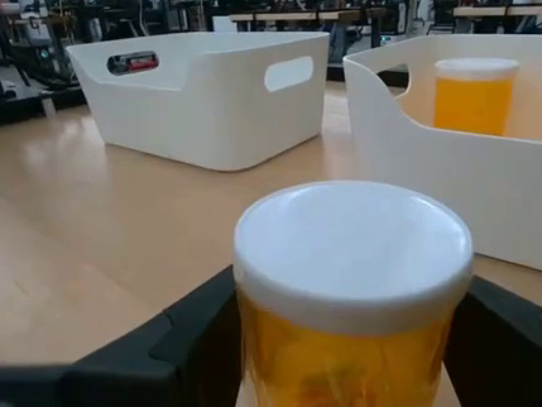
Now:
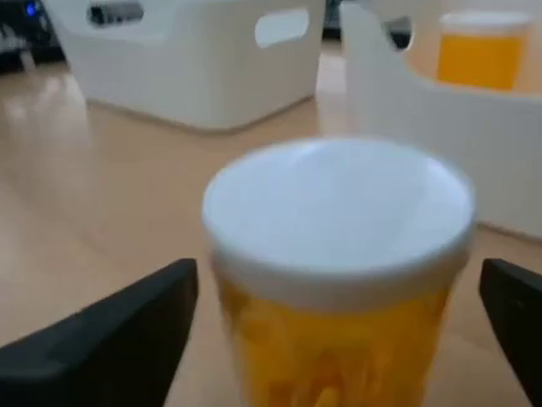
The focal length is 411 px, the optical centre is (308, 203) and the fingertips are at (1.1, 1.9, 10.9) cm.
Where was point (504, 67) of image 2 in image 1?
[495, 108]
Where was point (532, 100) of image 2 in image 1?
[518, 142]
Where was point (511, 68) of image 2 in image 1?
[501, 109]
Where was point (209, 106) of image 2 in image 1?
[221, 149]
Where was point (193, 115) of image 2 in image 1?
[207, 157]
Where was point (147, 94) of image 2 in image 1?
[163, 137]
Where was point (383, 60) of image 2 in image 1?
[382, 107]
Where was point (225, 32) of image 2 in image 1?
[236, 81]
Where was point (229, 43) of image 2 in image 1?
[240, 91]
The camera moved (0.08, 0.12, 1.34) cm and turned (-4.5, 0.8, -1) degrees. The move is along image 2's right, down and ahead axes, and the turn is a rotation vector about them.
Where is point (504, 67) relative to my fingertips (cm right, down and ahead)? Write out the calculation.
In image 1: (495, 108)
Lens distortion: small
Without the rotation = (495, 108) rotated by (4.5, -0.8, 1) degrees = (494, 77)
Shift in x = 494 − 504 = -10 px
Pixels from centre = 494 − 308 = 186 px
Depth = (focal length × move right − pixels from centre × move ahead) ÷ shift = (411 × 0.08 − 186 × 1.34) ÷ (-10) = (32.88 − 249.24) ÷ (-10) = -216.36 ÷ (-10) = 21.6 cm
Right of the camera = (x − centre x) × depth ÷ focal length = (504 − 308) × 21.6 ÷ 411 = 10.3 cm
Down from the camera = (y − centre y) × depth ÷ focal length = (67 − 203) × 21.6 ÷ 411 = -7.1 cm
Offset = (right, down, depth) − fingertips = (10.3, -7.1, 21.6) − (1.1, 1.9, 10.9) = (9.2, -9.0, 10.7) cm
Would closing now pinch that exact spot? no
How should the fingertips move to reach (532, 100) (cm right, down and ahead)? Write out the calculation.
In image 1: (518, 142)
Lens distortion: small
Without the rotation = (518, 142) rotated by (4.5, -0.8, 1) degrees = (515, 113)
Shift in x = 515 − 532 = -17 px
Pixels from centre = 515 − 308 = 207 px
Depth = (focal length × move right − pixels from centre × move ahead) ÷ shift = (411 × 0.08 − 207 × 1.34) ÷ (-17) = (32.88 − 277.38) ÷ (-17) = -244.5 ÷ (-17) = 14.4 cm
Right of the camera = (x − centre x) × depth ÷ focal length = (532 − 308) × 14.4 ÷ 411 = 7.8 cm
Down from the camera = (y − centre y) × depth ÷ focal length = (100 − 203) × 14.4 ÷ 411 = -3.6 cm
Offset = (right, down, depth) − fingertips = (7.8, -3.6, 14.4) − (1.1, 1.9, 10.9) = (6.7, -5.5, 3.5) cm
Would closing now pinch that exact spot? no
